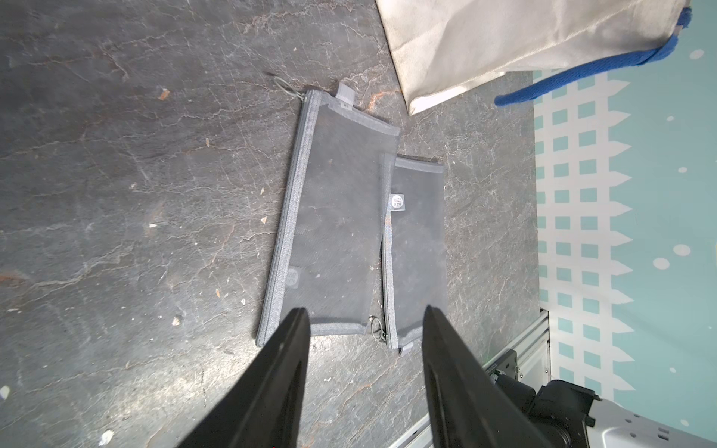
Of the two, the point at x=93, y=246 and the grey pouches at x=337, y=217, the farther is the grey pouches at x=337, y=217.
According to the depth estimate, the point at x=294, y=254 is 24.4 cm from the camera.
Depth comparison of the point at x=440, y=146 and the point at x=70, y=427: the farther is the point at x=440, y=146.
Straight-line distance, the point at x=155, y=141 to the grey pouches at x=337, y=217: 16.3 cm.
